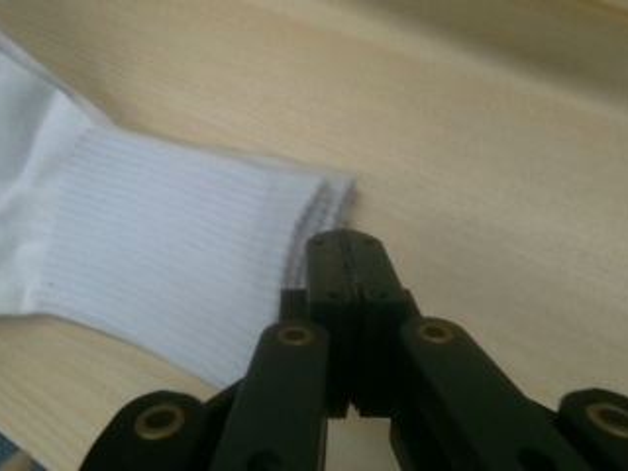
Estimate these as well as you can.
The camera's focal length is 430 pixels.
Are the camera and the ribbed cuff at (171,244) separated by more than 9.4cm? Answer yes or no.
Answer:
yes
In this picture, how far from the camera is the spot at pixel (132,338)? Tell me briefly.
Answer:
Its depth is about 15.1cm.
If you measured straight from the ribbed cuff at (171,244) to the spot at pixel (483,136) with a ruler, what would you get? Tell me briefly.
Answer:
It's about 11.4cm.
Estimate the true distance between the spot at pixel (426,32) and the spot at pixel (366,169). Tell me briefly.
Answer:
My estimate is 5.3cm.
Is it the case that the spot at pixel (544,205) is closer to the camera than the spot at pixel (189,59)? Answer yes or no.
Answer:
yes
